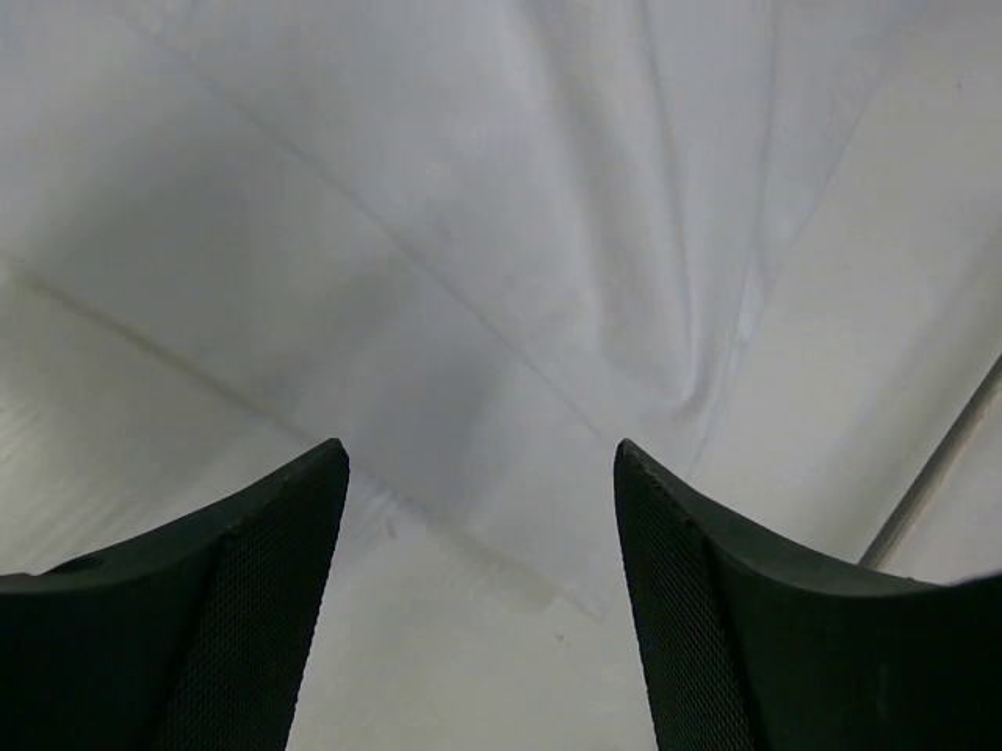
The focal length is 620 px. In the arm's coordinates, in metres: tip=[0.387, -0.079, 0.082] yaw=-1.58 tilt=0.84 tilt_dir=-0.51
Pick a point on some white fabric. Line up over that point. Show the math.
White fabric: pixel (475, 241)
Going straight down, the gripper lands at: (386, 397)
Error right in the picture: about 0.034 m
Error up in the picture: about 0.053 m
Picture right, in the arm's axes = (cos(yaw), sin(yaw)) = (cos(-1.58), sin(-1.58)) = (-0.009, -1.000)
Picture up, in the arm's axes = (-sin(yaw), cos(yaw)) = (1.000, -0.009)
Move = error right * picture right + error up * picture up = 0.034 * (-0.009, -1.000) + 0.053 * (1.000, -0.009) = (0.053, -0.034) m
New position = tip + move = (0.387, -0.079) + (0.053, -0.034) = (0.440, -0.113) m
Length of the move = sqrt(0.053^2 + (-0.034)^2) = 0.063 m
Lined up before moving (within 0.02 m)? 0.063 >= 0.02, so no
